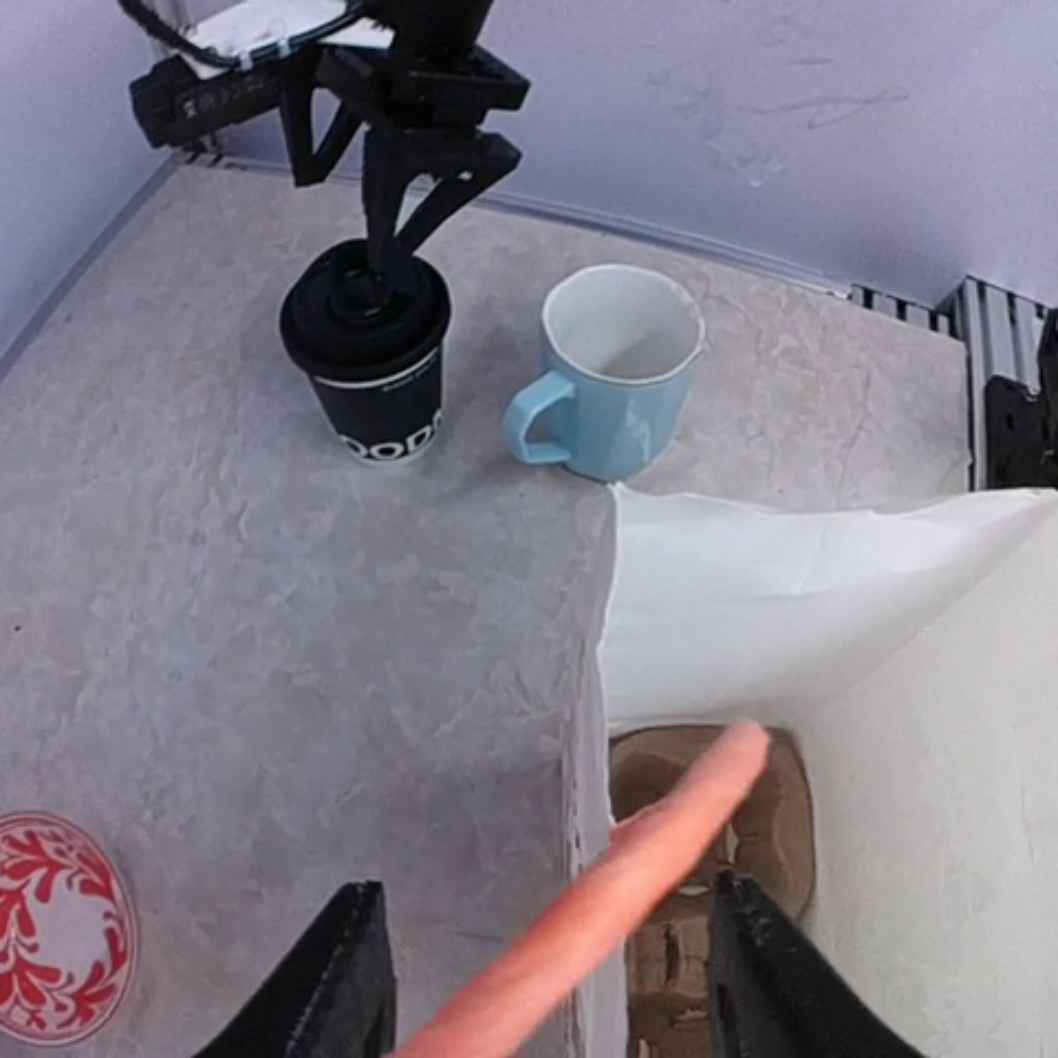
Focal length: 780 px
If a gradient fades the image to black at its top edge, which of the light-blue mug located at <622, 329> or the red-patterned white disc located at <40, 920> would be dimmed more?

The light-blue mug.

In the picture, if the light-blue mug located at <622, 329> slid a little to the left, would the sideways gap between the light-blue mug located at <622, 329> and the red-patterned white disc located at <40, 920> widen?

No.

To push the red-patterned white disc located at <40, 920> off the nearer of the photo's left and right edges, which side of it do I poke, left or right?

Right.

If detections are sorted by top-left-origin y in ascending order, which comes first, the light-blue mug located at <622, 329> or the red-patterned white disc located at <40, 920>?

The light-blue mug.

